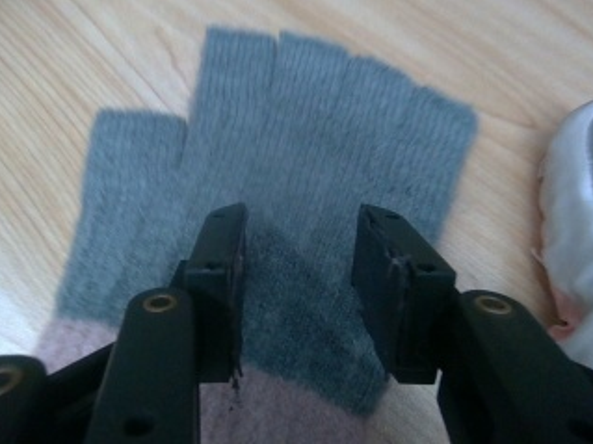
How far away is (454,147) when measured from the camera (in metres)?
0.14

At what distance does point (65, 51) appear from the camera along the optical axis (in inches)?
5.30

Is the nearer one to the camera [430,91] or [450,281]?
[450,281]

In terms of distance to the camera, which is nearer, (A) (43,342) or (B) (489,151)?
(A) (43,342)

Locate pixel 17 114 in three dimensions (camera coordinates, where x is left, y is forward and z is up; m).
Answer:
(0.092, 0.125, 0.036)

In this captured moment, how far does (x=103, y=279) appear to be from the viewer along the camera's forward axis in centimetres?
11.2

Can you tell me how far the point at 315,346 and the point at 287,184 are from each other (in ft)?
0.16

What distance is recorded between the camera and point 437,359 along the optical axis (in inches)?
2.94

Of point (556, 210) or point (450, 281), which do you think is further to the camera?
point (556, 210)

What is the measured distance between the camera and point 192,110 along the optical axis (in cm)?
13.2

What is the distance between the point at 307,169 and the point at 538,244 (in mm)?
74

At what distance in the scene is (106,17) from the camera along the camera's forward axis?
0.14 m

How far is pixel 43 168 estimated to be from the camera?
0.395 ft

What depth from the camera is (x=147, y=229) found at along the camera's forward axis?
118mm

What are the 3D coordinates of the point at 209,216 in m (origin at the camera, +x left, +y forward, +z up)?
(0.020, 0.092, 0.001)

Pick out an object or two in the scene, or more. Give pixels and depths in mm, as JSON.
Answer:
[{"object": "grey glove", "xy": [333, 117], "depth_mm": 137}]

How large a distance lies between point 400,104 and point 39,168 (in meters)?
0.12

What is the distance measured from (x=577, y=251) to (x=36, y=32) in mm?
184
